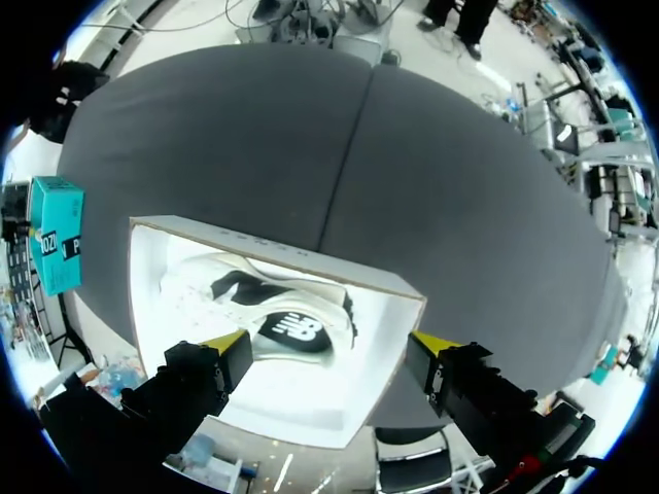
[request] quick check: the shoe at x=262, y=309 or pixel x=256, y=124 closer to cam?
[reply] the shoe at x=262, y=309
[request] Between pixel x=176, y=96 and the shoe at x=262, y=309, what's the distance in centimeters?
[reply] 42.9 cm
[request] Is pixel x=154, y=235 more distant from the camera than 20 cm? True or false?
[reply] true
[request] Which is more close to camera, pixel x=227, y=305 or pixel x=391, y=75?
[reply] pixel x=227, y=305
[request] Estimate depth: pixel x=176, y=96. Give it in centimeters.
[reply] 25.6 cm
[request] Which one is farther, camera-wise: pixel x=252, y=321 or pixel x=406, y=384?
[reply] pixel x=406, y=384
